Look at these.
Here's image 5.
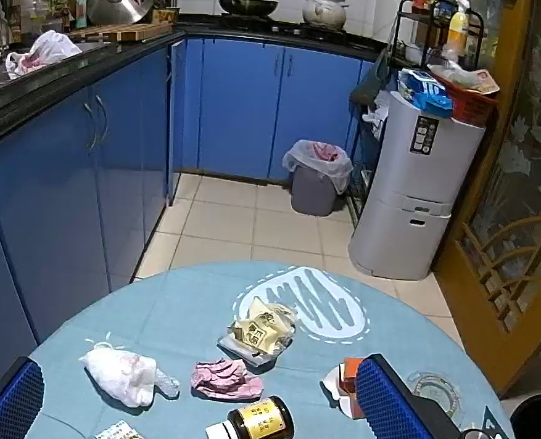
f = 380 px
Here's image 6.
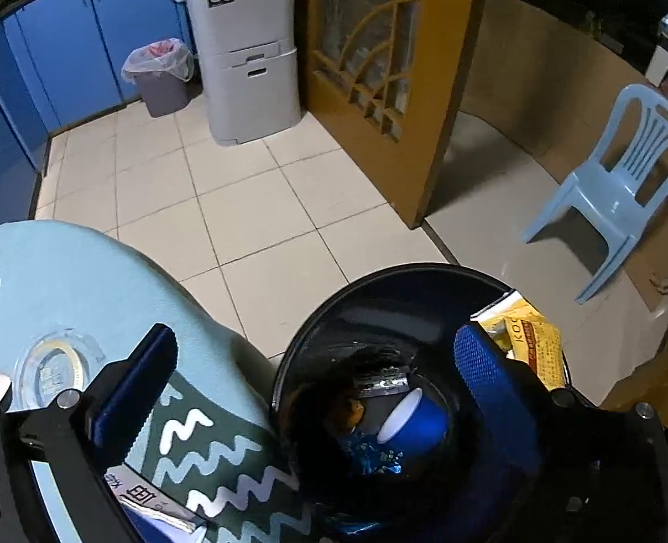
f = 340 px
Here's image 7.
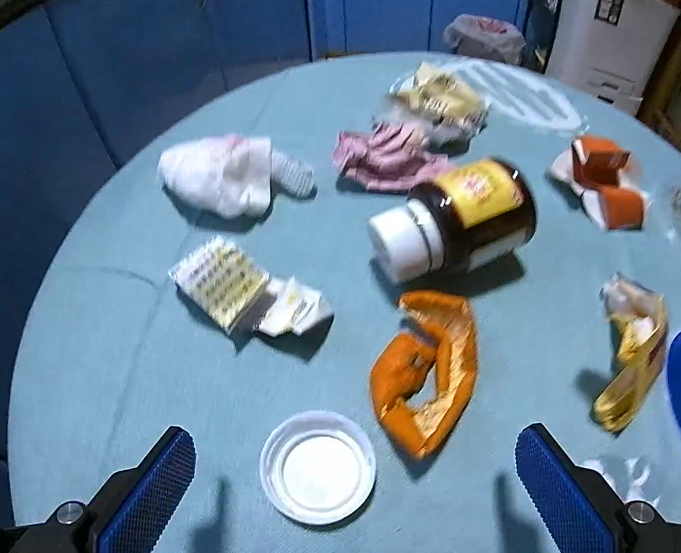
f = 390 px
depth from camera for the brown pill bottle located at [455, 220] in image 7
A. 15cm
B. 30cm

A.

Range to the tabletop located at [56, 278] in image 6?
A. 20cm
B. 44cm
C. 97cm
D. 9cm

A.

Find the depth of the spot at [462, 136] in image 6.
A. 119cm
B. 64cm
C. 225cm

A.

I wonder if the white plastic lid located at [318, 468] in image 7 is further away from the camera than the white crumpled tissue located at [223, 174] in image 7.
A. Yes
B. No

B.

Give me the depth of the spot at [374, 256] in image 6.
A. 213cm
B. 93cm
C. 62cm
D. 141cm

B.

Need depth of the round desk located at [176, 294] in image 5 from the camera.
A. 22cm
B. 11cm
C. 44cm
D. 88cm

C.

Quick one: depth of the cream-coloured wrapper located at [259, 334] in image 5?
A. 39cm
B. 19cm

A.

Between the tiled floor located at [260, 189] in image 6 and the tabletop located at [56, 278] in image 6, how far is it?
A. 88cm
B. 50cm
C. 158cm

A.

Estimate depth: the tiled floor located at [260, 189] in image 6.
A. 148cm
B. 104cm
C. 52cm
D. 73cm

B.

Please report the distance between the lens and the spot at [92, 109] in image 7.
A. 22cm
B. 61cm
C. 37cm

C.

